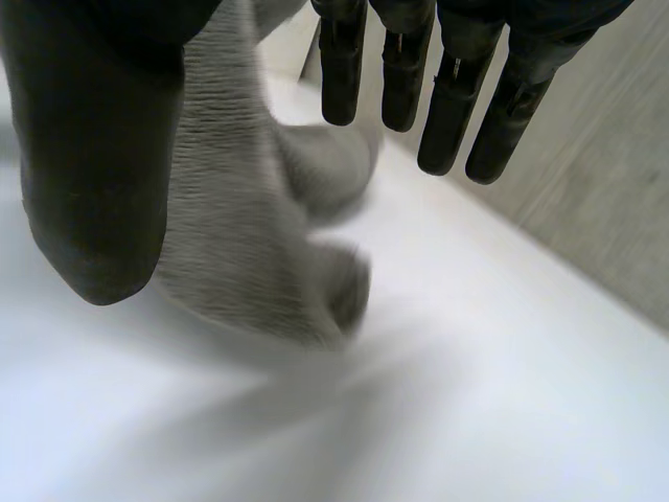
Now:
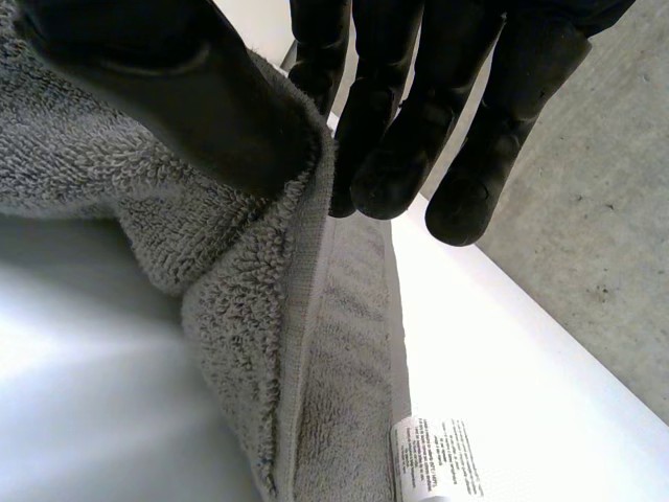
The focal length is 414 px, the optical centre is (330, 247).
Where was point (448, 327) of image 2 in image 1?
[516, 362]
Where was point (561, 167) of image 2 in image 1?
[625, 143]
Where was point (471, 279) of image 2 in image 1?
[536, 289]
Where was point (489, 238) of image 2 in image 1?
[550, 231]
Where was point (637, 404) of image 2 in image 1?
out of view
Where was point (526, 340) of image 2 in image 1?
[611, 355]
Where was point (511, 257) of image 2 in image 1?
[579, 251]
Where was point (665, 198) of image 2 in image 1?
out of view
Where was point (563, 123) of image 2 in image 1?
[621, 93]
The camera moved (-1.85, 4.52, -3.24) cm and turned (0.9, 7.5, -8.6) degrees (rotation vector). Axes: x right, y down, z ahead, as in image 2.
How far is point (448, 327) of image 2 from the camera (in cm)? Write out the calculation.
In image 1: (516, 362)
Lens distortion: small
With the camera's turn undone = (516, 362) rotated by (-0.9, -7.5, 8.6) degrees = (436, 385)
Shift in y = 385 - 327 = 58 px
Pixels from centre = 385 - 247 = 138 px
Depth = (focal length * move down - pixels from centre * move ahead) / shift = (414 * 4.52 - 138 * (-3.24)) / 58 = (1871.28 - (-447.12)) / 58 = 2318.4 / 58 = 40.0 cm
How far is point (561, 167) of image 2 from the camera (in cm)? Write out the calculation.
In image 1: (625, 143)
Lens distortion: small
With the camera's turn undone = (625, 143) rotated by (-0.9, -7.5, 8.6) degrees = (560, 195)
Shift in y = 195 - 167 = 28 px
Pixels from centre = 195 - 247 = -52 px
Depth = (focal length * move down - pixels from centre * move ahead) / shift = (414 * 4.52 - (-52) * (-3.24)) / 28 = (1871.28 - 168.48) / 28 = 1702.8 / 28 = 60.8 cm
